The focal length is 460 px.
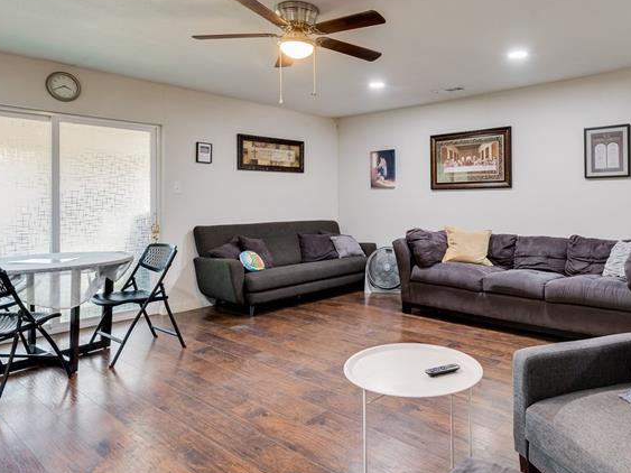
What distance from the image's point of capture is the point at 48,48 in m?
3.96

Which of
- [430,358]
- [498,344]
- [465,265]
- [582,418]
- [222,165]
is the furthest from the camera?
[222,165]

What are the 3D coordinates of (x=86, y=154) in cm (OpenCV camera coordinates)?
(-212, -81, 470)

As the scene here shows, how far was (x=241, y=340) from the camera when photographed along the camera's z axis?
411 cm

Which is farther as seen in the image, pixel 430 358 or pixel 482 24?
pixel 482 24

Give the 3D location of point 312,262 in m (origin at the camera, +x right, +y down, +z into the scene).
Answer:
(0.01, 0.30, 5.71)

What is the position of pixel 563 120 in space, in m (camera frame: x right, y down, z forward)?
(2.63, -1.23, 4.41)

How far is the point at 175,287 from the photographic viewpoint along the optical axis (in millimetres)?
5258

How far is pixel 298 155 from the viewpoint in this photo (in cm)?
636

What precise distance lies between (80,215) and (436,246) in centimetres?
350

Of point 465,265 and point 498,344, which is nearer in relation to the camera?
point 498,344

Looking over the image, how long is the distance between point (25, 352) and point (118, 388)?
1334mm

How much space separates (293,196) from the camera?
20.9 ft

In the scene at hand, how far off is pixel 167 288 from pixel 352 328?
2.12 m

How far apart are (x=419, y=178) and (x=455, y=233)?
112cm

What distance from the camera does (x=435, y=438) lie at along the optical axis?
88.9 inches

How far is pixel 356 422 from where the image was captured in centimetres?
249

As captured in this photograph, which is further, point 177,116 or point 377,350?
point 177,116

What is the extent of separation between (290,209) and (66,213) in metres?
2.62

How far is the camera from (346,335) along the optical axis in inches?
160

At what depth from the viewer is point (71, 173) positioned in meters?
4.62

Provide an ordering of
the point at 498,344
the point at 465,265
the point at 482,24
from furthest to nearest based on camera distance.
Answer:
the point at 465,265 → the point at 498,344 → the point at 482,24

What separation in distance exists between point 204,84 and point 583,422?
15.2 feet
